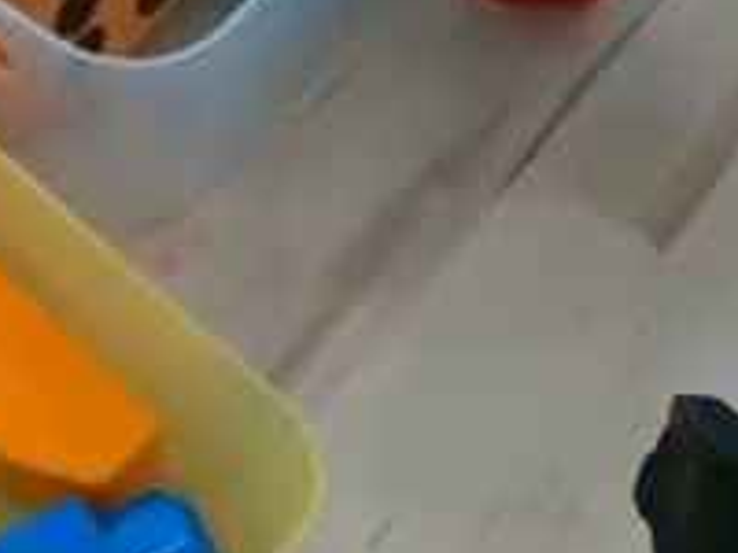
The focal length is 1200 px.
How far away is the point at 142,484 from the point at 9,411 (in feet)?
0.109

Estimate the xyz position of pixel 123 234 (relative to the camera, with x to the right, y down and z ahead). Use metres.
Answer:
(-0.064, -0.011, 0.306)

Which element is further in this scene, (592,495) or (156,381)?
(592,495)

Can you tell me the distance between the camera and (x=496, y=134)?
0.340 meters

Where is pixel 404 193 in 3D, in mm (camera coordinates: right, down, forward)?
(8, -22, 326)

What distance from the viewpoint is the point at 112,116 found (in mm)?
245

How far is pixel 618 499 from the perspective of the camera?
29.6cm

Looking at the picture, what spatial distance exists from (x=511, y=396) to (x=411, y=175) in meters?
0.067

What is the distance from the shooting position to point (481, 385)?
0.303m

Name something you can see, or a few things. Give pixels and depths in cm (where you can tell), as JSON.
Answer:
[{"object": "clear plastic tray", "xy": [274, 35]}, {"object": "yellow translucent tray", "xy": [241, 436], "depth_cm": 24.6}]

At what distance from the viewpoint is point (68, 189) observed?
28.4cm

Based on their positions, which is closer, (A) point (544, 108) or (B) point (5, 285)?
(B) point (5, 285)

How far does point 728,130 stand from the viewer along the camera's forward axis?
0.354m

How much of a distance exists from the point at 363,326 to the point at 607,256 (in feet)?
0.229

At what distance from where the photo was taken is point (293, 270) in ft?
1.014

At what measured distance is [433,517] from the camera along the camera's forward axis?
28.5 cm

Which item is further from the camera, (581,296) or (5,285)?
(581,296)

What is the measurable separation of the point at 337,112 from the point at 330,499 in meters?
0.111
